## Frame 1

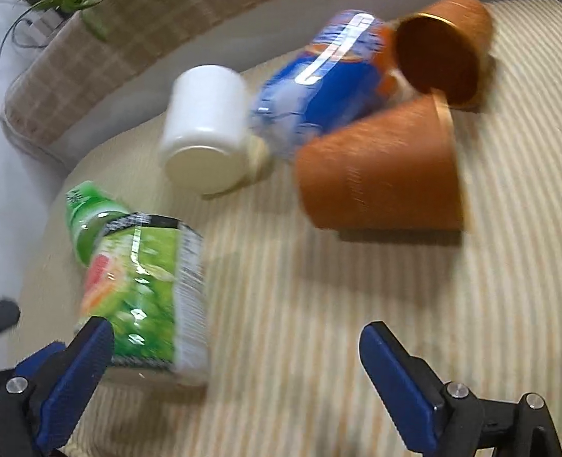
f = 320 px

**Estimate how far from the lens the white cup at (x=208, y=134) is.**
0.215 metres

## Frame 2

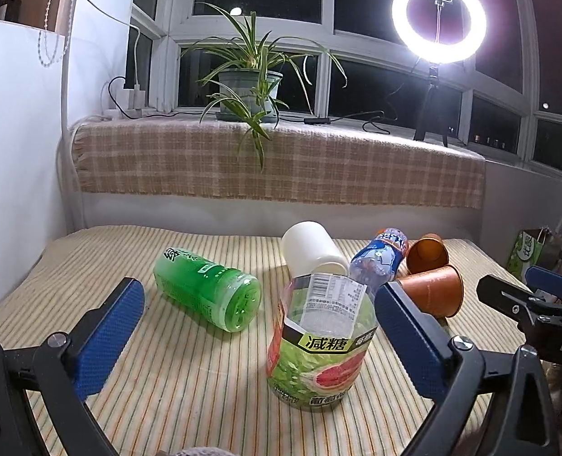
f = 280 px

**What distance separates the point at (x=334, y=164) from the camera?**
0.506 metres

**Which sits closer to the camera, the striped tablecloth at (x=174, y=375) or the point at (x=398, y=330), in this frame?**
The point at (x=398, y=330)

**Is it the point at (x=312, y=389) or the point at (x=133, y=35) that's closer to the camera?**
The point at (x=312, y=389)

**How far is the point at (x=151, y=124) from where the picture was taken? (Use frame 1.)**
0.411 metres

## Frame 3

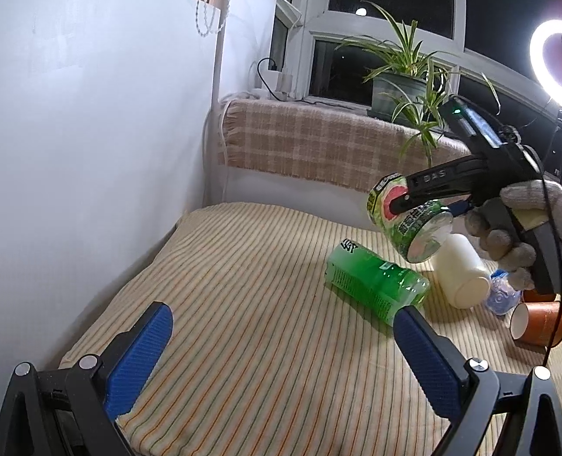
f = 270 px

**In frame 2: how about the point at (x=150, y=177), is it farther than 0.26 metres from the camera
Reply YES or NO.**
YES

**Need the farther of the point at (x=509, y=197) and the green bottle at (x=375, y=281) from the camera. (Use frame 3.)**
The green bottle at (x=375, y=281)

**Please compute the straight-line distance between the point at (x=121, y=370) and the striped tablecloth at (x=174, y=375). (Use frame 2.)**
0.053 metres

